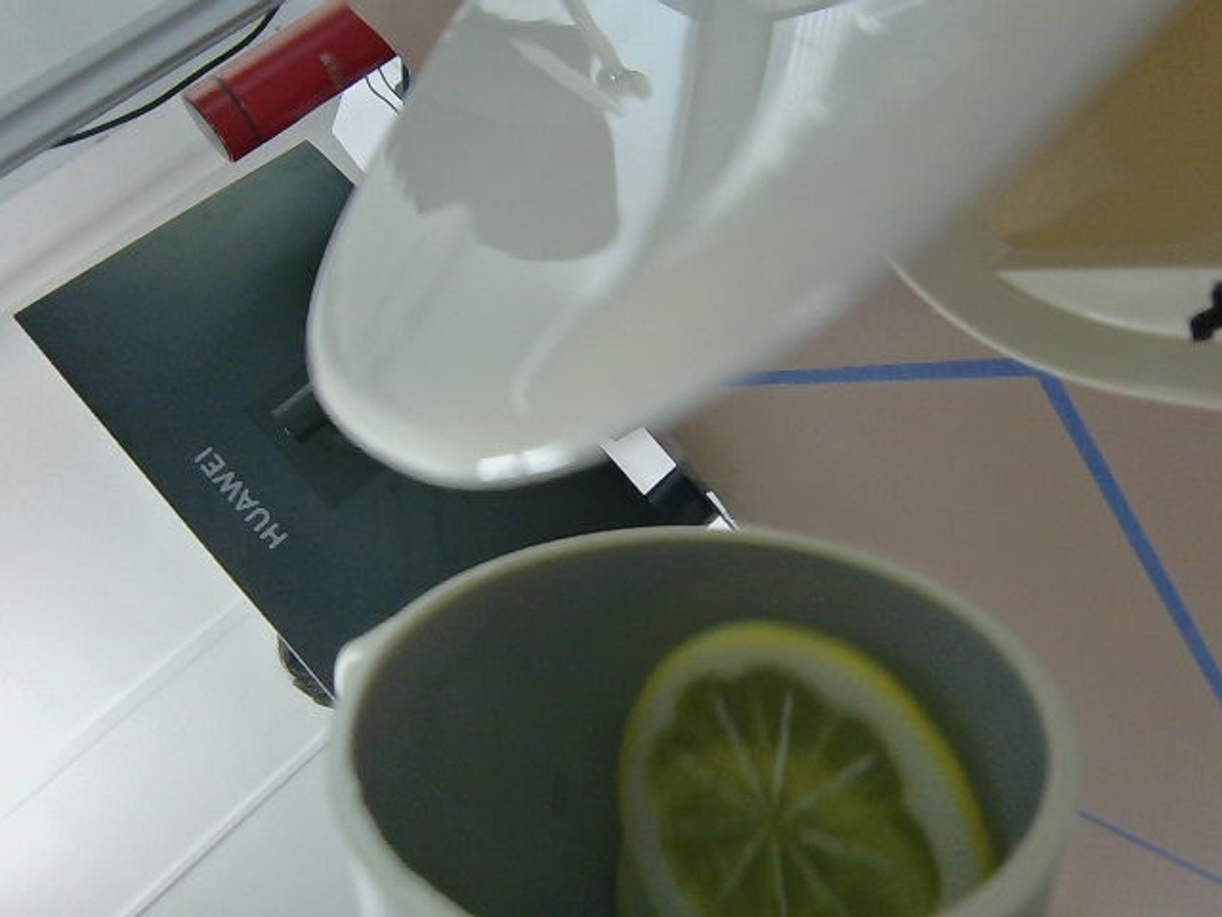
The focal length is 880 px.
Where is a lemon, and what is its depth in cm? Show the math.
Pixel: (802, 805)
Endpoints: (619, 769), (963, 769)
Span in the image = 963 - 619 = 344 px
Physical span ≈ 5.6 cm
Distance from the camera = focal length × physical span / span in the image = 880 × 5.6 / 344 = 14.3 cm
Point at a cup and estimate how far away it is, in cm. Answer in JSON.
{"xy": [461, 767], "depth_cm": 13.9}
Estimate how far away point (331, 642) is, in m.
0.73
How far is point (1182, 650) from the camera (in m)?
0.41
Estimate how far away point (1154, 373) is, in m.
0.15
